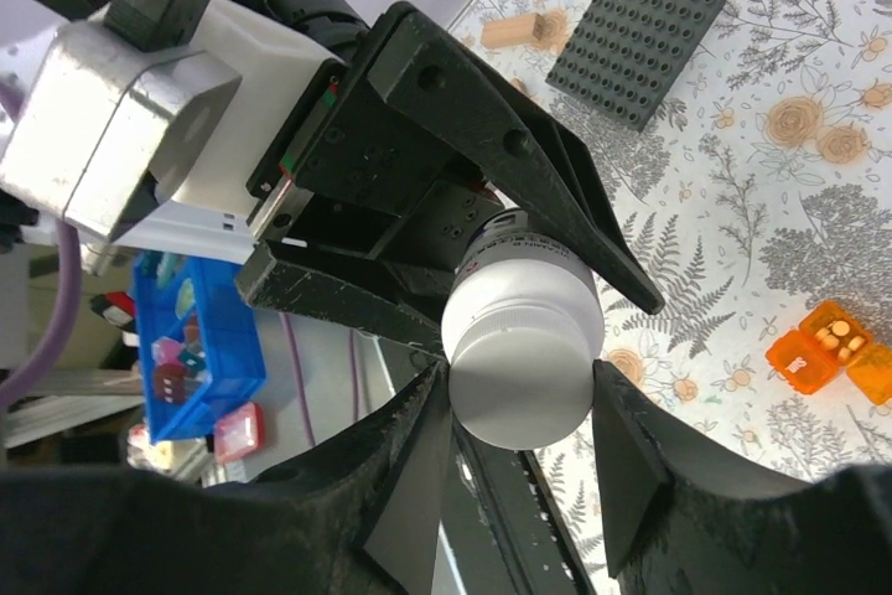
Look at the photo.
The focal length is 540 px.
Judging by eye, the cap located at x=520, y=371 is 5 in from the camera.
From the lens, the dark grey studded plate located at x=637, y=36 is about 19 in away.
A ruler laid along the bottle located at x=520, y=315 would read about 3 in.
The real width of the bottle located at x=520, y=315 is roughly 2 in.
